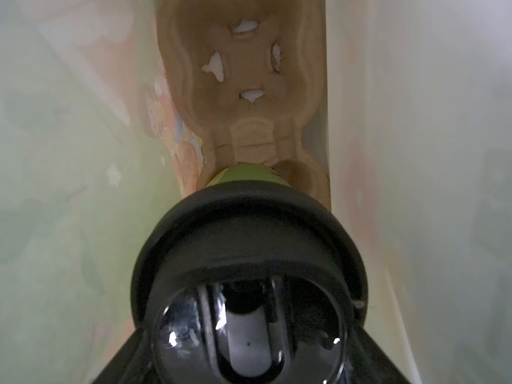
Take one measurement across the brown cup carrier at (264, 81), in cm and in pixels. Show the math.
True size ≈ 10.8 cm
Edge pixels: (168, 84), (325, 80)
Apparent size = √((325 - 168)² + (84 - 80)²) = 157 px
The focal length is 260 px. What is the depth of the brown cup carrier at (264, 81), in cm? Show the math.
Depth = focal length · true size / apparent size = 260 · 10.8 / 157 = 17.9 cm
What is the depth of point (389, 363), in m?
0.08
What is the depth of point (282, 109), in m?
0.19
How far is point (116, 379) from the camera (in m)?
0.06
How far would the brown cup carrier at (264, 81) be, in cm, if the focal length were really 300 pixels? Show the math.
Depth = focal length · true size / apparent size = 300 · 10.8 / 157 = 20.6 cm
